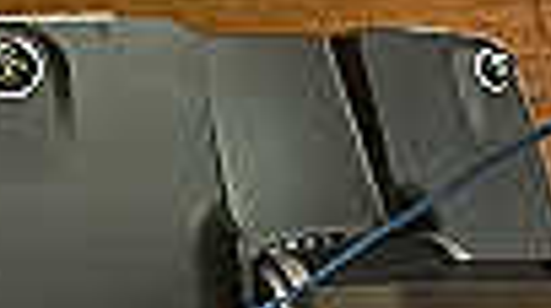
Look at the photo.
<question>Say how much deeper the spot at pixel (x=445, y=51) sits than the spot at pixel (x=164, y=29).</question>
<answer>5.8 inches</answer>
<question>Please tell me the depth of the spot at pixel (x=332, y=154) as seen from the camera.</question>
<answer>21.1 inches</answer>
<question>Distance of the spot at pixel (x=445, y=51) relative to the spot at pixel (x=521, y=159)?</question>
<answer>6.3 inches</answer>
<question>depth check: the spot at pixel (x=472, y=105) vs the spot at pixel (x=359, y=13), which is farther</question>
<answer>the spot at pixel (x=359, y=13)</answer>
